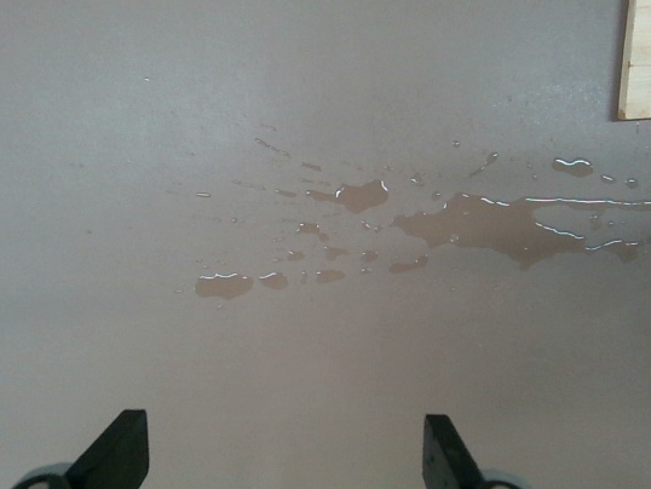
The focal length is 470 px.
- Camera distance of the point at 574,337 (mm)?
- Looks like 591mm.
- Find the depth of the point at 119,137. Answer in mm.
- The camera is 551mm from the point at 119,137.
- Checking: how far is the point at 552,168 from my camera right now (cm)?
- Estimated at 54.6cm.
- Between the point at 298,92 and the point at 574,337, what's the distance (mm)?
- Somewhere around 453mm.
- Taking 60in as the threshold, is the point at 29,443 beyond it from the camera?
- no
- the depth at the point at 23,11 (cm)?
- It's 52.3cm away.
